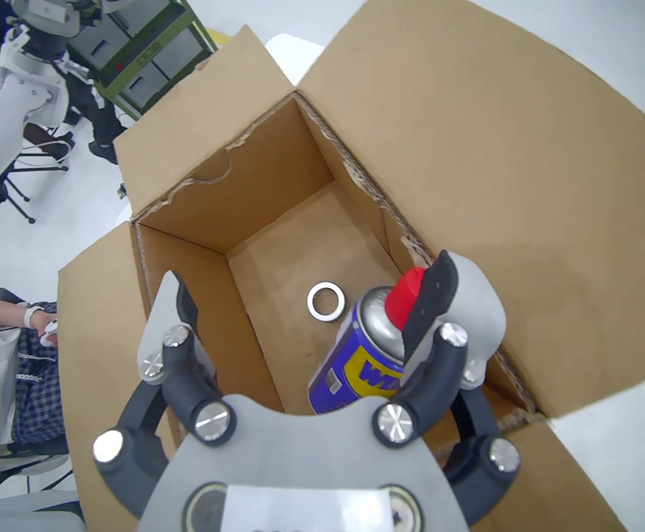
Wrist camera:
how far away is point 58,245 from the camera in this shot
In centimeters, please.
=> 169 cm
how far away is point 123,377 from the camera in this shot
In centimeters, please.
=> 20 cm
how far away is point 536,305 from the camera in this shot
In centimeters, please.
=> 12 cm
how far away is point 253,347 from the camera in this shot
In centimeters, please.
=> 33 cm
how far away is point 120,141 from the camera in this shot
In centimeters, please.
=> 30 cm
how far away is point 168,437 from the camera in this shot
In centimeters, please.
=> 17 cm
